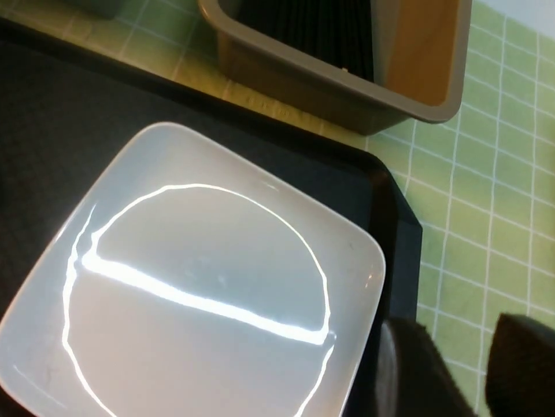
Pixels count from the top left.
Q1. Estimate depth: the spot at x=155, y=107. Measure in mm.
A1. 447 mm

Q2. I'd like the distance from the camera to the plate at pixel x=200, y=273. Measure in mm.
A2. 407 mm

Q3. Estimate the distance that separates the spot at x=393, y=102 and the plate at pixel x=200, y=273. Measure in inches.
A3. 8.1 in

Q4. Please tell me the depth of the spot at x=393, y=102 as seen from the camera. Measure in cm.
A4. 42.7 cm

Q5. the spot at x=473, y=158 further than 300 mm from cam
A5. Yes

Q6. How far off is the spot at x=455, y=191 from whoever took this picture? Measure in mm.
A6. 537 mm

